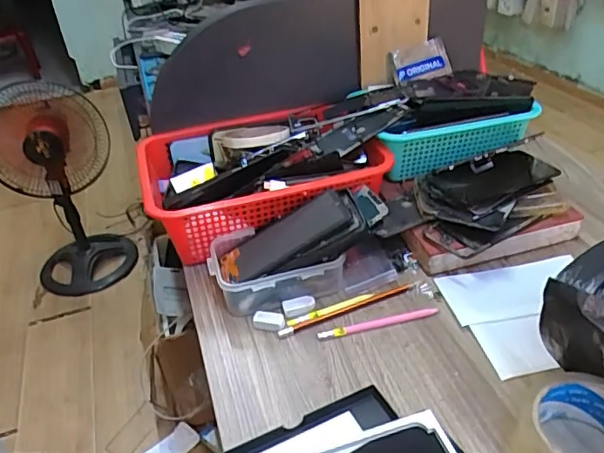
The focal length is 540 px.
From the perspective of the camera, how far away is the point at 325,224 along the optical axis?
0.570 m

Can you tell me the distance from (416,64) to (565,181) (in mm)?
259

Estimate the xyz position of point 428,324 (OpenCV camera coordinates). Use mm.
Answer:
(128, 99, 543)

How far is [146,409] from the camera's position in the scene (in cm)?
134.9

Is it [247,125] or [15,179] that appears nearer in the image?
[247,125]

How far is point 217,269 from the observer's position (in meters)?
0.574

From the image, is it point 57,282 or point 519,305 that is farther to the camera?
point 57,282

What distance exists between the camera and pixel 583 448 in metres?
0.437

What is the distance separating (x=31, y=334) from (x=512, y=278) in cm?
152.6

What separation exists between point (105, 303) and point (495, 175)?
138.0 cm

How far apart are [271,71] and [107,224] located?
57.20 inches

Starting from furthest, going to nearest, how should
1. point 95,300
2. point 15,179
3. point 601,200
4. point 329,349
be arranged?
point 95,300, point 15,179, point 601,200, point 329,349

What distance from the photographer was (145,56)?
4.193 ft

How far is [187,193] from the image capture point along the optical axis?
646 mm

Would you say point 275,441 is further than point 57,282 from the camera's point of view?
No

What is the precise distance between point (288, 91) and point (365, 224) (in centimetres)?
46.0

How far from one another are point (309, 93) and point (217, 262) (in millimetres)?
467

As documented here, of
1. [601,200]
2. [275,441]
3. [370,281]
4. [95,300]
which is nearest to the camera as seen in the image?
[275,441]

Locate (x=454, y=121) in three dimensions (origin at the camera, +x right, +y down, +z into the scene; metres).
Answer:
(0.189, -0.130, 0.665)

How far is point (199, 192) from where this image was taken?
2.095 ft

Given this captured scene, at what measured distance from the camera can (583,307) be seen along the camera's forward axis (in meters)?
0.373

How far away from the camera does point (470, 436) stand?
43.8 cm

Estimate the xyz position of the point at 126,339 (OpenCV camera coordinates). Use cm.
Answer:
(-51.2, 33.0, 156.5)
